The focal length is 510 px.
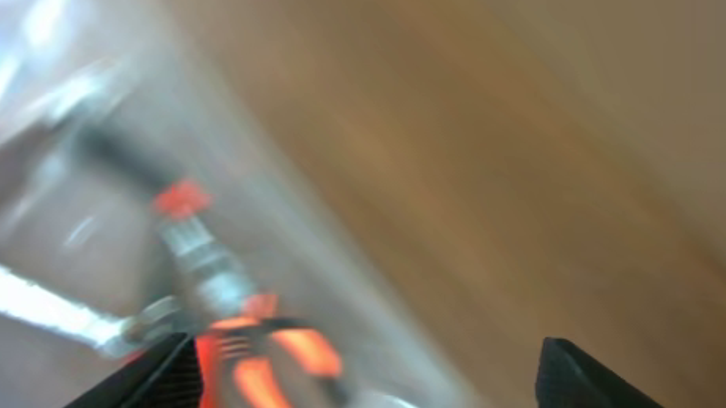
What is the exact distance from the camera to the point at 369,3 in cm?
40.7

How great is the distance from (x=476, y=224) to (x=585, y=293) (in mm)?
107

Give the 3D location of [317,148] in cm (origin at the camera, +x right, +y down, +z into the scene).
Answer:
(-3.3, -4.0, 36.9)

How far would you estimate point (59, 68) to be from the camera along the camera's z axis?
0.329 m

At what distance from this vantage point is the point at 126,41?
34.6 cm

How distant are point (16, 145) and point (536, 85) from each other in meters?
0.391

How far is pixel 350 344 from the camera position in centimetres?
34.8

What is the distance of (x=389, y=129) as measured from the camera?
1.276 feet

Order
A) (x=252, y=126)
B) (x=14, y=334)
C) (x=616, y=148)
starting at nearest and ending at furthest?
1. (x=14, y=334)
2. (x=252, y=126)
3. (x=616, y=148)

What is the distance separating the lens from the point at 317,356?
34.0 centimetres

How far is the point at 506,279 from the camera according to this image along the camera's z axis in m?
0.391

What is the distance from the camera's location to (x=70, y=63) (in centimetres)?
33.2

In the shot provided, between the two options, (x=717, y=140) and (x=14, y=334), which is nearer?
(x=14, y=334)

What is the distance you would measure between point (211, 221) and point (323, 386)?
0.130 metres

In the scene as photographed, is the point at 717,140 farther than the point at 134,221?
Yes

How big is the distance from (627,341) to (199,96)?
1.241ft

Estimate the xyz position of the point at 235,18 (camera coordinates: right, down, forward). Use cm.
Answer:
(-9.5, -13.8, 37.2)

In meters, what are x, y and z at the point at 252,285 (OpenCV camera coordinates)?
(-0.072, 0.053, 0.337)

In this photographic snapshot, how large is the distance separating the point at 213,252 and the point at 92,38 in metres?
0.167

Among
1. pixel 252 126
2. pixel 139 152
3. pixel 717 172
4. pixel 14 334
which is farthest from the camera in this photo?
pixel 717 172

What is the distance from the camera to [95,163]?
1.065ft

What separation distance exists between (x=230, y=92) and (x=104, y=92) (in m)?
0.081

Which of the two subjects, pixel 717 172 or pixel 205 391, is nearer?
pixel 205 391
